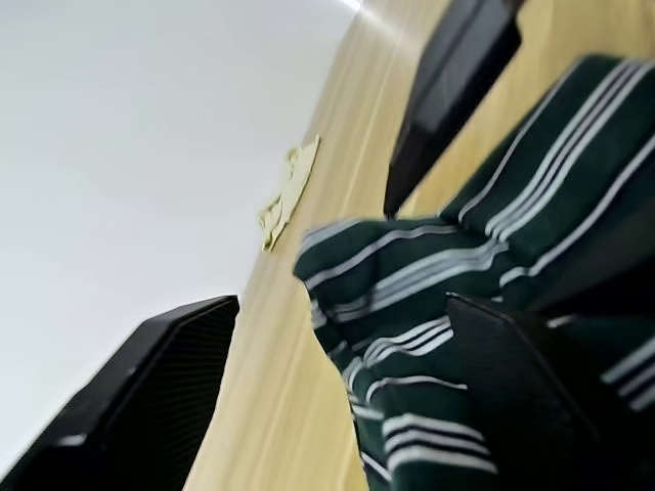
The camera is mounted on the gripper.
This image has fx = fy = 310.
Which of the surface at x=243, y=83 and the surface at x=629, y=203 is the camera farther from? -> The surface at x=243, y=83 is the more distant one.
What depth would a depth sensor at the camera report for the surface at x=336, y=101? [inches] -> 21.8 inches, roughly.
What's the depth of the surface at x=217, y=339 in this frame? [inches] -> Roughly 3.3 inches.
